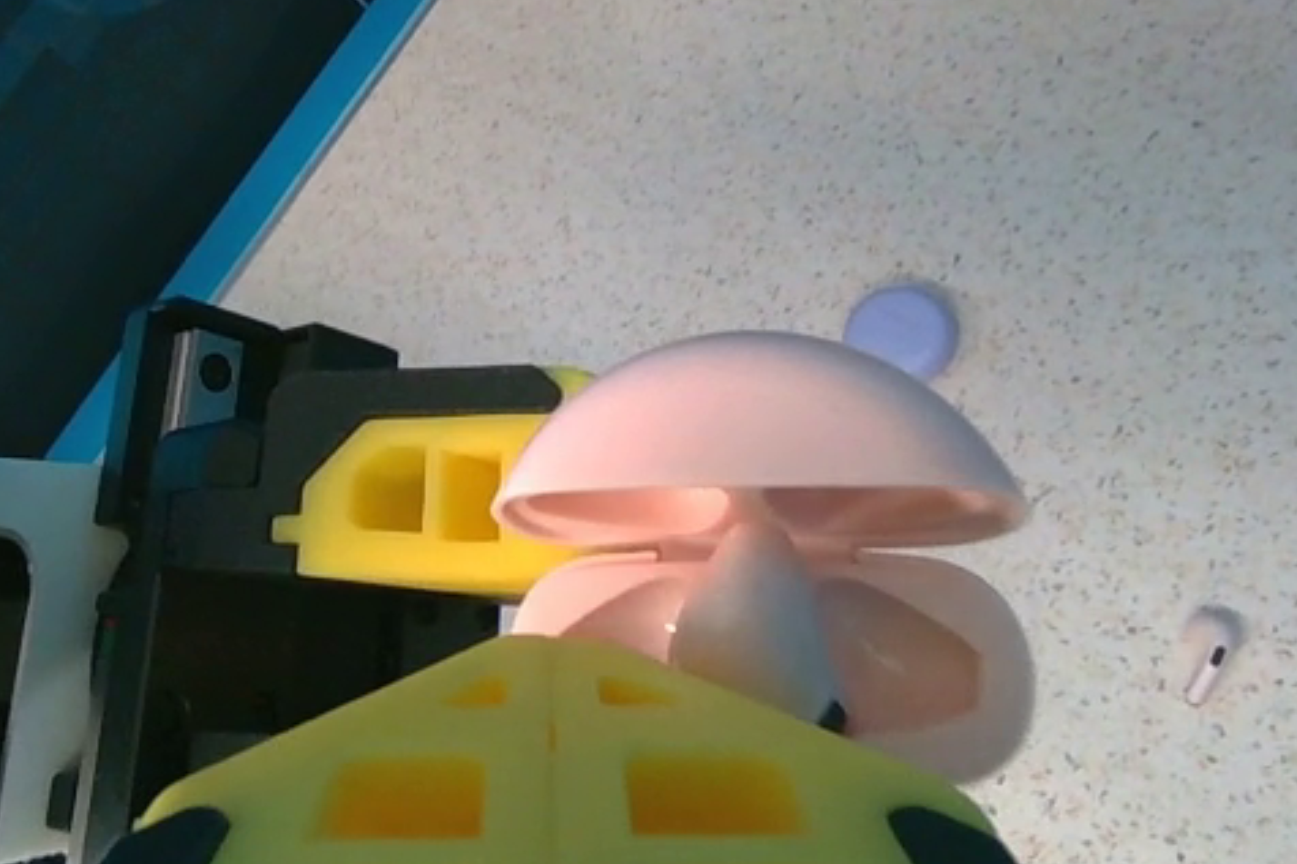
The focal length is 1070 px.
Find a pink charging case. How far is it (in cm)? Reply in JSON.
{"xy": [712, 432], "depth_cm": 9.1}
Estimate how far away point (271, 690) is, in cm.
14.8
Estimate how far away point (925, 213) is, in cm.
52.6
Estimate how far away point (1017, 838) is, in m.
0.390
